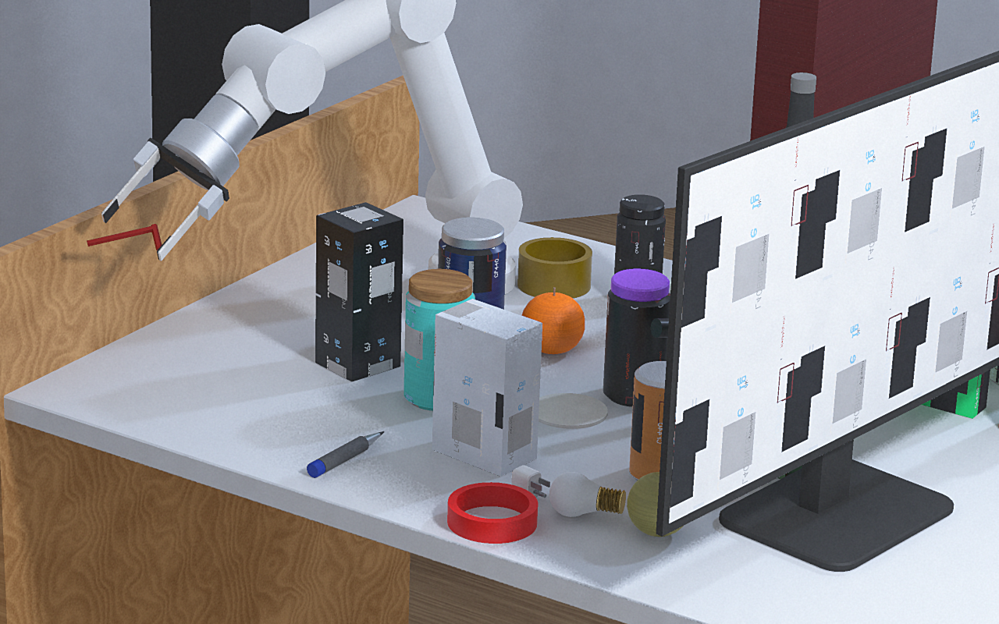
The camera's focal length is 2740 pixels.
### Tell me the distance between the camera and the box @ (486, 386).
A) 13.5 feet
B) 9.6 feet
B

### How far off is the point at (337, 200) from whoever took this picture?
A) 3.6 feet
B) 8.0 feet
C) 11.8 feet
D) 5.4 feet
C

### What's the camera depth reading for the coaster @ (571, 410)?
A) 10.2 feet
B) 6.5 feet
A

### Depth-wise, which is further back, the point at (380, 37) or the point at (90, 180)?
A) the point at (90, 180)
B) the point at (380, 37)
A

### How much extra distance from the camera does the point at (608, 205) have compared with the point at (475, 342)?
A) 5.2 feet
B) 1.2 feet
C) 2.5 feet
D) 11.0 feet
D

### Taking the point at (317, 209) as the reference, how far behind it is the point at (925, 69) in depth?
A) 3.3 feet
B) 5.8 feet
A

